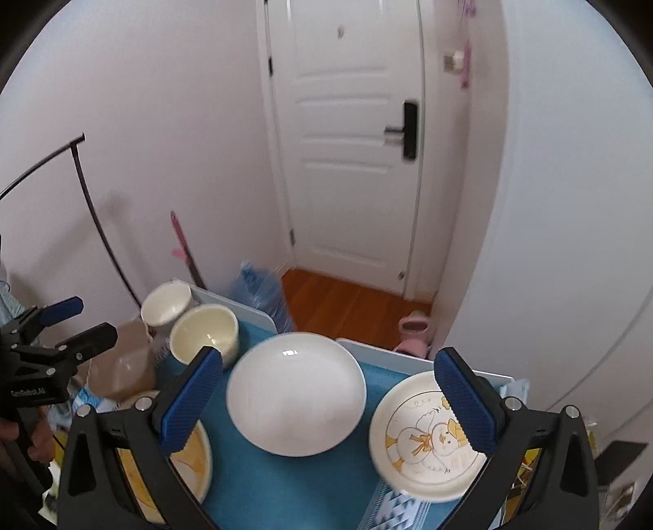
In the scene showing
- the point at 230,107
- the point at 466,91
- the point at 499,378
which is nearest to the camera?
the point at 499,378

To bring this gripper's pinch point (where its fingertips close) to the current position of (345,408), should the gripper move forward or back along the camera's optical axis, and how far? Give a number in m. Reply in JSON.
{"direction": "forward", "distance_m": 0.145}

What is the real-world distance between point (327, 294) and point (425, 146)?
1003mm

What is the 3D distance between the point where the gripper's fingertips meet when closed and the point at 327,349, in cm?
21.4

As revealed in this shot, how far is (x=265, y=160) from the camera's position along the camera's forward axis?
1260mm

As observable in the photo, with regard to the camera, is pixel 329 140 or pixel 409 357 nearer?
pixel 409 357

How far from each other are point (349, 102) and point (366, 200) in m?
0.499

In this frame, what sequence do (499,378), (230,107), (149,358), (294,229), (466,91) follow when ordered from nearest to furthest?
(499,378), (149,358), (466,91), (230,107), (294,229)

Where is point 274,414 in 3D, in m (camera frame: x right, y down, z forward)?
(-0.068, 0.179, 0.285)

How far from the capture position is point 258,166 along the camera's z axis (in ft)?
4.036

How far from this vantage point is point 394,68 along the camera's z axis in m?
0.723

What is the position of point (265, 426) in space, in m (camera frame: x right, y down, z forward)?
(-0.078, 0.191, 0.271)

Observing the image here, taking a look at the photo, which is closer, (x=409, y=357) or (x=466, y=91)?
(x=409, y=357)

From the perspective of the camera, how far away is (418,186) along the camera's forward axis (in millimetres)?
1030

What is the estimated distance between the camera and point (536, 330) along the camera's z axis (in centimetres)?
37.1

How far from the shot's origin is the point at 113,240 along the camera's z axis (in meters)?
0.644

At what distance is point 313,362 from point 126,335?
1.204 feet

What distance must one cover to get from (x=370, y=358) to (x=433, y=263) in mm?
1057

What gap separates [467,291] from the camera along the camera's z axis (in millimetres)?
417

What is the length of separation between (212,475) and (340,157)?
1.243 metres

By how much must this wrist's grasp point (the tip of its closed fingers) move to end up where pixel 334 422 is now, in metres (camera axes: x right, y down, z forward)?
(0.009, 0.140, 0.136)

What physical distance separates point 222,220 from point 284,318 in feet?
1.857

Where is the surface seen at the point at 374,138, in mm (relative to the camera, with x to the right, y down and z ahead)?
(216, -615, 976)

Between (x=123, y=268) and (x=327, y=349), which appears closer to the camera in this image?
(x=327, y=349)

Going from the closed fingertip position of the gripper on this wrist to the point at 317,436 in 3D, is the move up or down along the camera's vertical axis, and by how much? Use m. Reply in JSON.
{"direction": "down", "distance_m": 0.155}

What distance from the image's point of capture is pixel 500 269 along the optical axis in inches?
13.93

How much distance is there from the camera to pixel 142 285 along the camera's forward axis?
2.602 ft
